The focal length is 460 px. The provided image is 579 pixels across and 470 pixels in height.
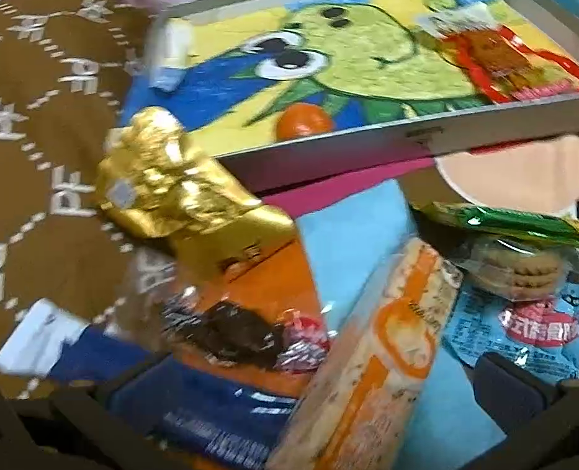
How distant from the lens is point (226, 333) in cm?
20.9

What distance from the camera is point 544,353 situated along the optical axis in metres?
0.191

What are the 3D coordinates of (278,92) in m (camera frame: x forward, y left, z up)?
(0.330, 0.009, 0.105)

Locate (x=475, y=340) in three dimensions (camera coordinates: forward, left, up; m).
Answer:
(0.214, -0.093, -0.053)

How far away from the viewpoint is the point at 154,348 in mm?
214

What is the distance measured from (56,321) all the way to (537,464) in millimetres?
219

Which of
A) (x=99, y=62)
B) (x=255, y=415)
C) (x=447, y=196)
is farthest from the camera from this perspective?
(x=99, y=62)

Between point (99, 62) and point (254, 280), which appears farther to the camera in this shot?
point (99, 62)

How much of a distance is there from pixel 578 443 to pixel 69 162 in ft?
0.959

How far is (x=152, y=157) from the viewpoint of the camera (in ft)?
0.767

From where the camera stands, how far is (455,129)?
24.9cm

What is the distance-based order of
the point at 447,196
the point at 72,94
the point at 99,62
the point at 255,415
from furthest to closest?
the point at 99,62 → the point at 72,94 → the point at 447,196 → the point at 255,415

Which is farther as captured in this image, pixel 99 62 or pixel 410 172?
pixel 99 62

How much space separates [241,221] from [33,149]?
0.152m

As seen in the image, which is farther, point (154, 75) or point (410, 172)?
point (154, 75)

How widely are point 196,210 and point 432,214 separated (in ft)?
0.400

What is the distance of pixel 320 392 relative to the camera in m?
0.164

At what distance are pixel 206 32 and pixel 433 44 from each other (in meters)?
0.212

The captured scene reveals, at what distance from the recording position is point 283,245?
0.238 m

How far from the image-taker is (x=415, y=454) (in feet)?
0.561

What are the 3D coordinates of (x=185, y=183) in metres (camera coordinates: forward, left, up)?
(0.235, 0.055, 0.027)

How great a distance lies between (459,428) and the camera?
178 mm

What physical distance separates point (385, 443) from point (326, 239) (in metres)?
0.113
